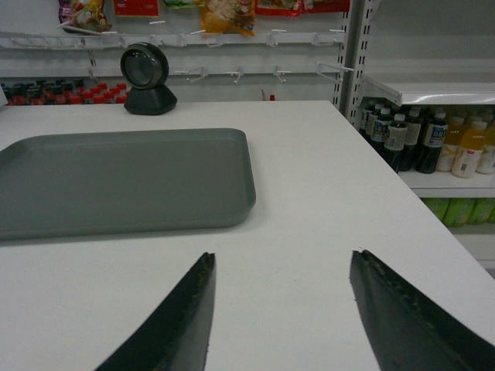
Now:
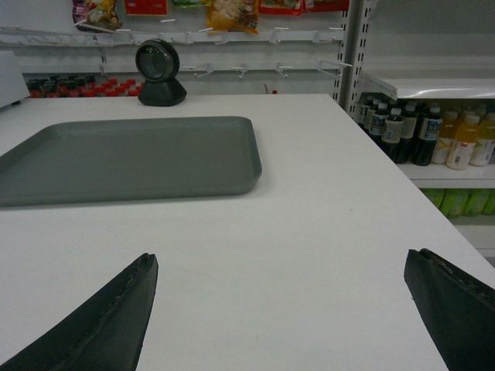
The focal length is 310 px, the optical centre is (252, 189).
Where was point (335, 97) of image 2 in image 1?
[335, 102]
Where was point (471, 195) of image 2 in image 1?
[477, 203]
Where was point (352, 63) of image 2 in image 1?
[353, 67]
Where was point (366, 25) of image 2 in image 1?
[367, 26]
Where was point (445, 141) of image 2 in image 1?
[450, 148]
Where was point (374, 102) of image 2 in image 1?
[376, 107]
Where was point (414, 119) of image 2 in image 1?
[419, 125]
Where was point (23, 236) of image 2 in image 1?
out of view
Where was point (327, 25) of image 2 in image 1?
[327, 27]
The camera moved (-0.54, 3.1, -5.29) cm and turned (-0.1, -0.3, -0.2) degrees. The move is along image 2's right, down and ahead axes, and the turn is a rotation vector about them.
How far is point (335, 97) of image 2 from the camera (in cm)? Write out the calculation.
In image 1: (335, 102)
Lens distortion: small
With the camera's turn undone = (335, 102) rotated by (0.1, 0.3, 0.2) degrees = (337, 102)
Shift in y = 102 - 97 = 5 px, too small to triangulate
Estimated depth ≈ 127.7 cm
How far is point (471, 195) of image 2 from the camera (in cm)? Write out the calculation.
In image 1: (477, 203)
Lens distortion: small
With the camera's turn undone = (477, 203) rotated by (0.1, 0.3, 0.2) degrees = (479, 203)
Shift in x = 479 - 471 = 8 px, too small to triangulate
Estimated depth ≈ 124.4 cm
